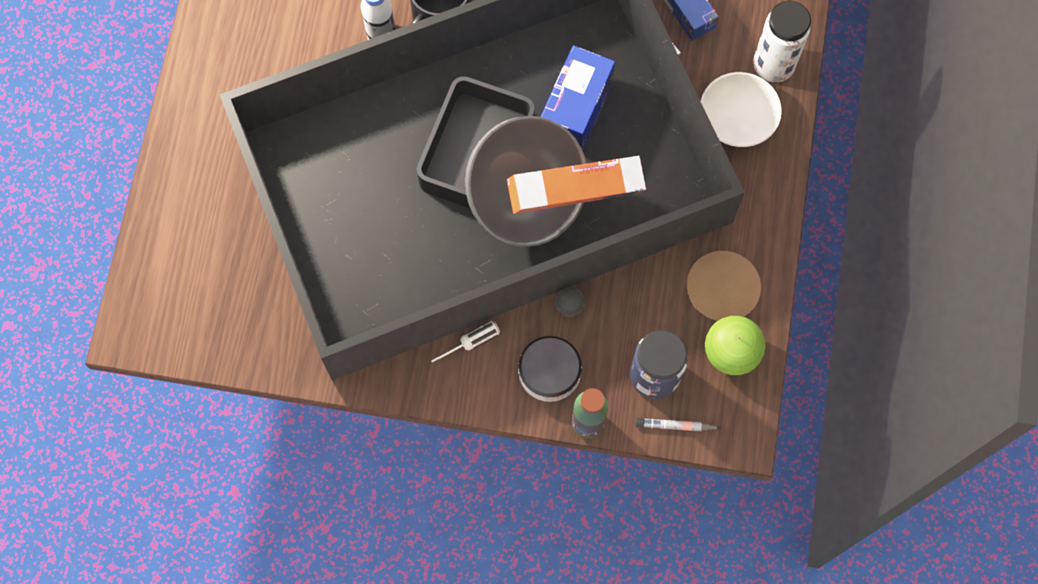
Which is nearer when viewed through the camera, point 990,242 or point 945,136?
point 990,242

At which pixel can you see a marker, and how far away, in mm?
(673, 425), 2061 mm

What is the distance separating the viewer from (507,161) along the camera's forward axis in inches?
82.84

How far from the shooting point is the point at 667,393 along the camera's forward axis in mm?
2055

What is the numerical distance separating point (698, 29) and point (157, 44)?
1.227 m

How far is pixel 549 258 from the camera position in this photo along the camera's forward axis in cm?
213.9

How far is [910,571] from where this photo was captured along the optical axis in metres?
2.673

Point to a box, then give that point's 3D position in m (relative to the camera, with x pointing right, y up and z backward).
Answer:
(580,93), at (0.085, 0.276, -2.128)

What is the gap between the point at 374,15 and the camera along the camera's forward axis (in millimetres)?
2143

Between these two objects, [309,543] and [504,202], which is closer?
[504,202]

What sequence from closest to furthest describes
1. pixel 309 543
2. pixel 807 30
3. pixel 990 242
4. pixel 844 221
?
pixel 990 242
pixel 807 30
pixel 309 543
pixel 844 221

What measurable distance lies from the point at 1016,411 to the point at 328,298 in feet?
3.152

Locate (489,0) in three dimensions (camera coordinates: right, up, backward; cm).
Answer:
(-4.1, 40.4, -212.6)

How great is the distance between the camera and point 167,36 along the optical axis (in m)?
2.976

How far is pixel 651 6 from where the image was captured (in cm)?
212.3

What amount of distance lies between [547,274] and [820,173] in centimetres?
102.9

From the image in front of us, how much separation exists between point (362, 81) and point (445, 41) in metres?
0.133

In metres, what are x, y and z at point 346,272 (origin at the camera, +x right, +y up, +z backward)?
(-0.239, 0.027, -2.133)

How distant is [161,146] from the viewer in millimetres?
2192
